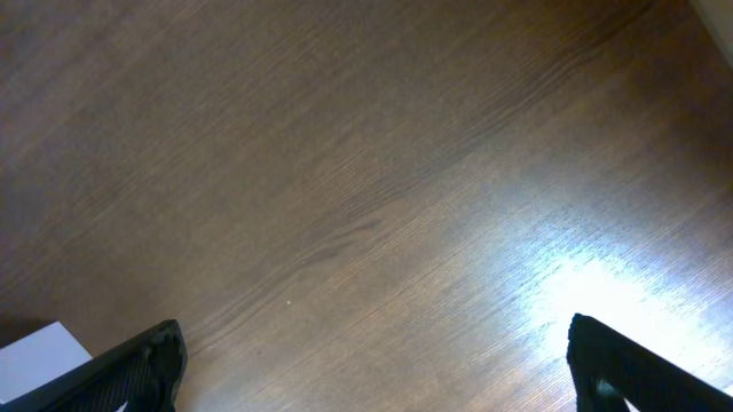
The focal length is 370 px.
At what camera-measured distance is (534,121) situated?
1.222 ft

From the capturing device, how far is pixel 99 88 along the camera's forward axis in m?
0.368

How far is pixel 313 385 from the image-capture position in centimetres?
40.2

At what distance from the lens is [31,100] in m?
0.370

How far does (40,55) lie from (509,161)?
47.9 centimetres

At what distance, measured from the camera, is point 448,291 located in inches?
15.38

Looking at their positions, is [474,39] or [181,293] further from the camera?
[181,293]

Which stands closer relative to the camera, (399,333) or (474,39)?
(474,39)

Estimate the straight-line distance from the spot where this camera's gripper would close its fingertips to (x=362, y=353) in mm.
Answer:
327

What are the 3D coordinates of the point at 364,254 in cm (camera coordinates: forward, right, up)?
(38.6, 0.2, -5.2)

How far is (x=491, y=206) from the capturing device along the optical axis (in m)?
0.381

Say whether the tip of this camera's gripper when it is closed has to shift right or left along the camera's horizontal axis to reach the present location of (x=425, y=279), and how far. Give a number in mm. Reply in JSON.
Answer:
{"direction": "right", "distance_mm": 65}

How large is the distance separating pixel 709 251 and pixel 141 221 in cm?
59.4

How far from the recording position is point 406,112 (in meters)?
0.371

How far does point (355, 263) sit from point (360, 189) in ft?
0.255

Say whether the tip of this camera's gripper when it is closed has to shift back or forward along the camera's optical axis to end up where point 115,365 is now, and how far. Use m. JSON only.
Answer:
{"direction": "back", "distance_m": 0.025}

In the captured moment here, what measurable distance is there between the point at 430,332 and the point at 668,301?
0.842 feet

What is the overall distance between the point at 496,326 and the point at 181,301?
1.101ft

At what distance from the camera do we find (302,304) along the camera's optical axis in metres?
0.392

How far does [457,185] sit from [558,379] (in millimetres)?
241

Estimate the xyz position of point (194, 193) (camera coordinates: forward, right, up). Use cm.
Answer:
(37.9, -17.3, 1.1)

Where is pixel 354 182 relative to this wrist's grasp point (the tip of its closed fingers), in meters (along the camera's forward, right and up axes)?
(0.284, -0.009, 0.057)

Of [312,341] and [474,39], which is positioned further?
[312,341]

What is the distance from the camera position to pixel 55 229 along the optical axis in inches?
15.08

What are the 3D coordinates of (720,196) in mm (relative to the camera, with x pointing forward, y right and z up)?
(381, 370, 9)
